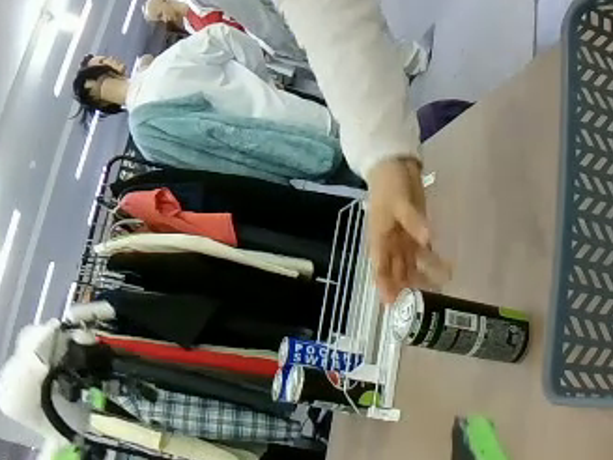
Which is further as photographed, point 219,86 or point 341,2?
point 219,86

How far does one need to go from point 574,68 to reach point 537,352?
1.024 feet

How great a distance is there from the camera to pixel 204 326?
157.1 cm

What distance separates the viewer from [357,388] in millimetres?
1079

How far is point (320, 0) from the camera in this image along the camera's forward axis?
68.8 centimetres

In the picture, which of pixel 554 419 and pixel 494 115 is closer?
pixel 554 419

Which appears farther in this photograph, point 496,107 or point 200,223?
point 200,223

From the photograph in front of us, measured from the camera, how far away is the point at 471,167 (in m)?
0.916

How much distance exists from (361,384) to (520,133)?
500mm

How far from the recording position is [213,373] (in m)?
1.538

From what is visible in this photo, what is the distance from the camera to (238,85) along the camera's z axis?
175.8 cm

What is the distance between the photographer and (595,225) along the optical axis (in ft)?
1.443

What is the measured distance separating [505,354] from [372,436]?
1.293 ft

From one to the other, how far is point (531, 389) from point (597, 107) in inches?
12.08

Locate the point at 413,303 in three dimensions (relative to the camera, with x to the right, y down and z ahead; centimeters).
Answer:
(10.5, 7.2, 65.2)

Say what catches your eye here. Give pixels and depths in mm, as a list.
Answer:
- can (462,331): 650 mm
- basket (589,201): 442 mm

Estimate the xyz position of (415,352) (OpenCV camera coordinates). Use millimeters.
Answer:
(155, 174, 943)

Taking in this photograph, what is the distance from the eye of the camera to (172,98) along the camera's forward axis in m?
1.714
